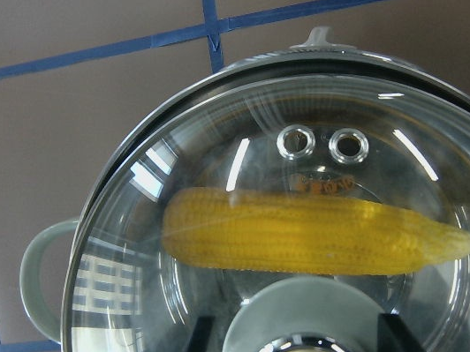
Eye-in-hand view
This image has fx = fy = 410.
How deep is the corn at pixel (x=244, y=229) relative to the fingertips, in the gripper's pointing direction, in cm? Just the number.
7.1
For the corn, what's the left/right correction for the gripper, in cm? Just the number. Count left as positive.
2.4
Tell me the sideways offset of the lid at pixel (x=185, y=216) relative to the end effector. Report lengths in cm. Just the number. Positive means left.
5.7
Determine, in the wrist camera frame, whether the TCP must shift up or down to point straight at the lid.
up
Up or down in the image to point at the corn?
up
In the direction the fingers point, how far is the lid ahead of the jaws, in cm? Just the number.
7.5
